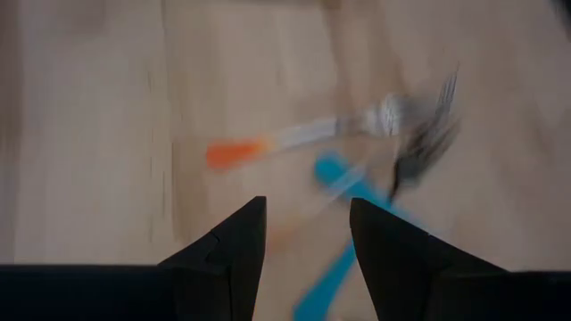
The depth of the dark fork located at [424, 142] is 0.211m.
Looking through the camera, the blue-handled fork located at [332, 169] is about 0.206m away.
The distance from the camera to pixel [396, 143] is 0.211m.
Between the dark fork located at [424, 142] and the blue-handled fork located at [332, 169], the distance is 0.072m.
In this image, the depth of pixel [493, 211] is roughly 0.201m.
In the real scene, pixel [493, 211] and the orange-handled fork located at [267, 146] are separated by 0.166m, point to point.
The depth of the orange-handled fork located at [267, 146] is 0.210m.
